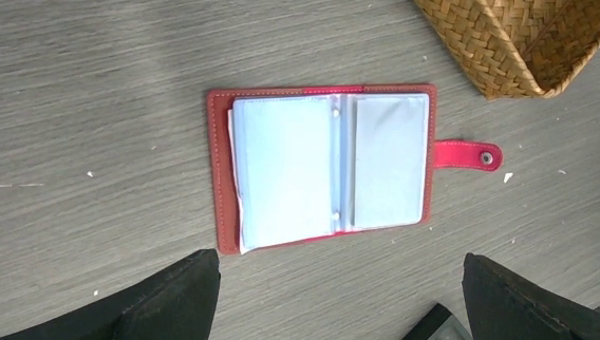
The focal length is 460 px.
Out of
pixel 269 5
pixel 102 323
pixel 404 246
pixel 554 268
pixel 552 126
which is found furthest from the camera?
pixel 554 268

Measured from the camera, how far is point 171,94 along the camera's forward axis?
27.1 centimetres

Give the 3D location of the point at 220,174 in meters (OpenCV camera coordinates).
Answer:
(-0.048, 0.003, 0.289)

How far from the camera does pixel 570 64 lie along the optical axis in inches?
11.50

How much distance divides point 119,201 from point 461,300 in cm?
28.7

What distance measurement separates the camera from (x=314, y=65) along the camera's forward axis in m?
0.29

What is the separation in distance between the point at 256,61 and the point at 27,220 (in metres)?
0.15

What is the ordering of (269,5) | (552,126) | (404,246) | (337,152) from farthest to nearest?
(552,126)
(404,246)
(337,152)
(269,5)

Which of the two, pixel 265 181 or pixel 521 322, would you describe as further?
pixel 265 181

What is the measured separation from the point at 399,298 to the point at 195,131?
20.7 centimetres

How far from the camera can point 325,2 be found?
28.8cm

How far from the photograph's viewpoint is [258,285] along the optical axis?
316 mm

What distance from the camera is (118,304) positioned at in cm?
9.8

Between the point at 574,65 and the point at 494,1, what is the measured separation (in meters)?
0.07

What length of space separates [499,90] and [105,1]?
0.25 meters

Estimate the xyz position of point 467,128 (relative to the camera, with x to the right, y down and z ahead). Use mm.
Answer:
(130, -32, 345)

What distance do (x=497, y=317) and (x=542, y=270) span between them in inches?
14.19

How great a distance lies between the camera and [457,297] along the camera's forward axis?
15.08 inches

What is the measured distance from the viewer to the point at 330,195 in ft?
1.04

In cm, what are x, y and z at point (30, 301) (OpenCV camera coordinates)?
(-15.3, 7.6, 27.1)

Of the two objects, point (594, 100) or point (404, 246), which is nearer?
point (404, 246)

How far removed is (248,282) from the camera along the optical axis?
31.3 centimetres
